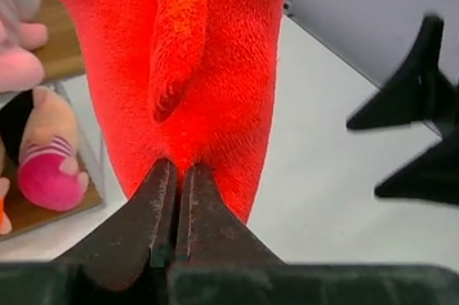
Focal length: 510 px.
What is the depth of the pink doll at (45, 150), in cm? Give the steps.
True size ≈ 8.0 cm
Endpoints: (14, 162), (77, 139)
Size in the image = √((77 − 14)² + (162 − 139)²) = 67 px
Depth = focal length × true size ÷ size in the image = 510 × 8.0 ÷ 67 = 60.9 cm
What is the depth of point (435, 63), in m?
0.43
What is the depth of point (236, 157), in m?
0.14
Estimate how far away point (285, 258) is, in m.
0.66
